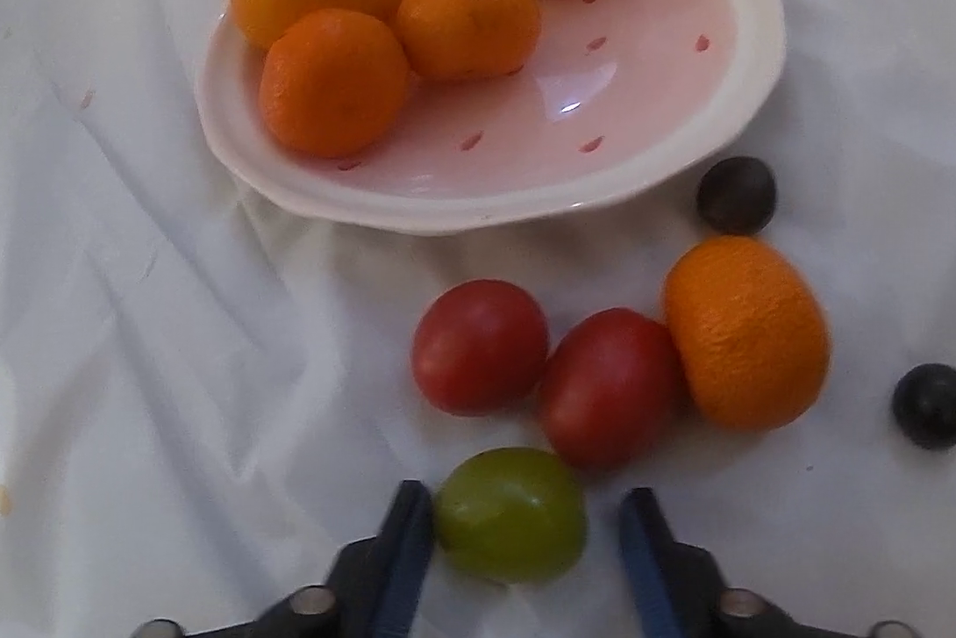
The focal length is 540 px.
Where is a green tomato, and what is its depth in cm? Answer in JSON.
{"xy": [510, 516], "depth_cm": 10.5}
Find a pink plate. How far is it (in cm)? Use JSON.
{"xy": [662, 90], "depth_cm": 14.9}
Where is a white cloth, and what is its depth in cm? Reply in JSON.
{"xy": [83, 345], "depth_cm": 12.7}
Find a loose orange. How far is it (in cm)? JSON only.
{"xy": [745, 345], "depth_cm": 10.3}
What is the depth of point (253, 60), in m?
0.15
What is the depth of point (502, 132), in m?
0.15
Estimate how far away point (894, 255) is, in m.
0.13
